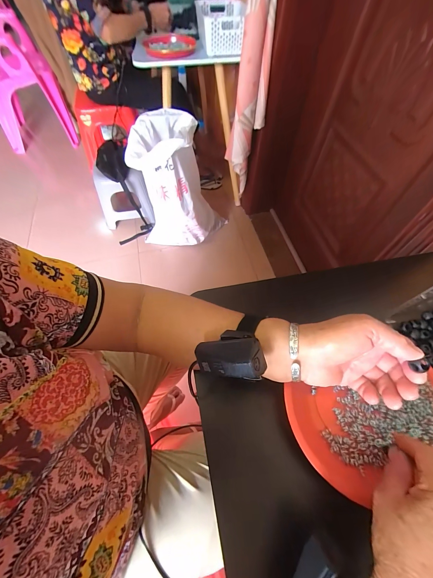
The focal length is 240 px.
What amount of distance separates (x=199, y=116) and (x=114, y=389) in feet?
9.119

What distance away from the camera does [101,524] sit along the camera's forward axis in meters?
0.216

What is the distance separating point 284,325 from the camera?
252 mm

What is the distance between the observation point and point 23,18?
1444mm

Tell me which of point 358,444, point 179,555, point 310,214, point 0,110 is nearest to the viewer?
point 358,444

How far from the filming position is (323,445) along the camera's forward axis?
277mm

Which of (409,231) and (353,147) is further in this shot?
(353,147)

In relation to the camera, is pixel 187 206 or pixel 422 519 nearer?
pixel 422 519

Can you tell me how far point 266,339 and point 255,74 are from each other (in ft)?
3.689

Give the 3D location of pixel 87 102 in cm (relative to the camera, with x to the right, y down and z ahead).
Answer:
(-66.8, -96.4, 124.6)

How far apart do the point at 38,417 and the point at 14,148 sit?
2.286m

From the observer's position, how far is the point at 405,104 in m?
0.643

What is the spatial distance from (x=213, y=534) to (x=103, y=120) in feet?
5.511

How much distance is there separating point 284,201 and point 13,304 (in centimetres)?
151.1

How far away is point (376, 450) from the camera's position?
0.276m

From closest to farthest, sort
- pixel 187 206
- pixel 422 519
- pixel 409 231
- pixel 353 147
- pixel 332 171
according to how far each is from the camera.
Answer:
1. pixel 422 519
2. pixel 409 231
3. pixel 353 147
4. pixel 332 171
5. pixel 187 206

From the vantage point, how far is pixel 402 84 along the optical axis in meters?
0.634

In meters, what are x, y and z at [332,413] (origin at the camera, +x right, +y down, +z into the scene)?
(0.143, 0.154, 0.299)

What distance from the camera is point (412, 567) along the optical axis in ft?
0.551

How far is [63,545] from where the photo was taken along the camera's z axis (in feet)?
0.587

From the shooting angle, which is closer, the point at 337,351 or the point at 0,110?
the point at 337,351

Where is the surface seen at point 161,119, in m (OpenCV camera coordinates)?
(-0.238, -0.731, 1.042)

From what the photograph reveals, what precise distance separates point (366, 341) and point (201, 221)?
3.862 feet
